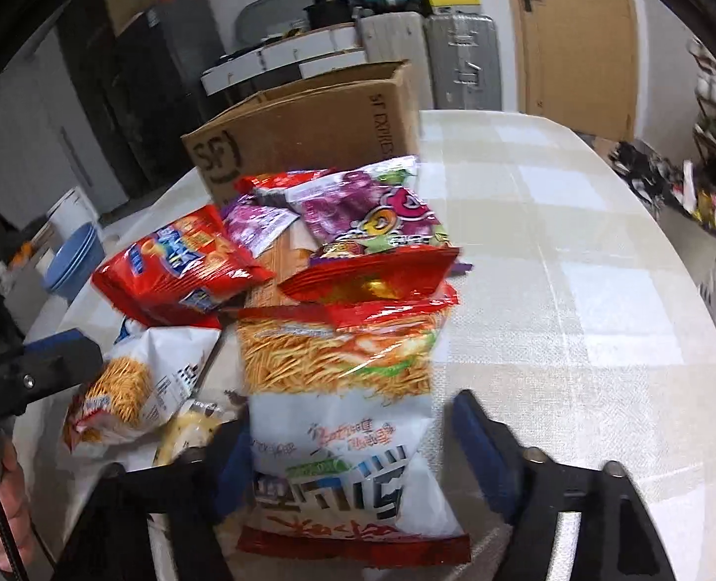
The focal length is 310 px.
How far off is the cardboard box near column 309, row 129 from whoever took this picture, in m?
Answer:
approximately 0.205 m
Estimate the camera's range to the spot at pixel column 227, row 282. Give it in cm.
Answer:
approximately 15.9 cm
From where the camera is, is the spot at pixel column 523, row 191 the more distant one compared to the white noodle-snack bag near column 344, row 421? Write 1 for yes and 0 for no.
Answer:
1
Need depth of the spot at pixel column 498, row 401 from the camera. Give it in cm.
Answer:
approximately 12.4 cm
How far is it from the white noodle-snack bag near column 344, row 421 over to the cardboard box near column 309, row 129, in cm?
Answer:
approximately 20.2 cm
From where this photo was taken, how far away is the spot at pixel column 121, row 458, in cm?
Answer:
approximately 12.7 cm
